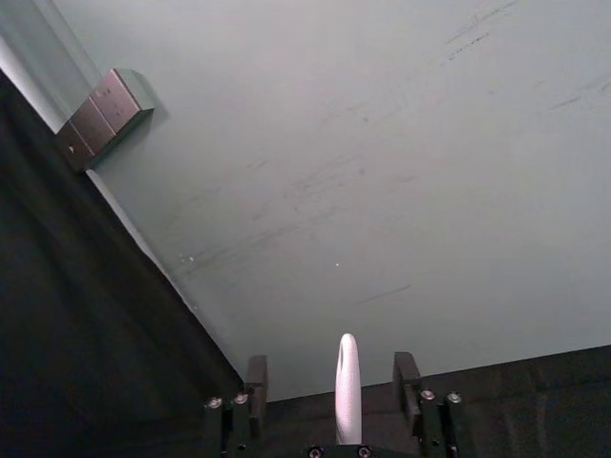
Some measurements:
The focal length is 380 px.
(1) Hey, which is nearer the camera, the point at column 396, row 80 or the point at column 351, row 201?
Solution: point at column 396, row 80
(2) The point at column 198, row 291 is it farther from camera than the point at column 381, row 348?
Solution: yes
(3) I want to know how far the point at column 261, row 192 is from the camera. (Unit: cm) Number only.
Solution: 72.3
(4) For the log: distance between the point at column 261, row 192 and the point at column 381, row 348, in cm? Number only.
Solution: 39.9
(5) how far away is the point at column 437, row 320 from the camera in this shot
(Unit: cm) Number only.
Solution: 69.5
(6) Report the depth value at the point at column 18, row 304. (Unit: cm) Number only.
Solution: 74.7
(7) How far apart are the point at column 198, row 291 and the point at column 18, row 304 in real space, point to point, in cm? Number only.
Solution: 35.3
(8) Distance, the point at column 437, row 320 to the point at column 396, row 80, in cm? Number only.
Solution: 42.8
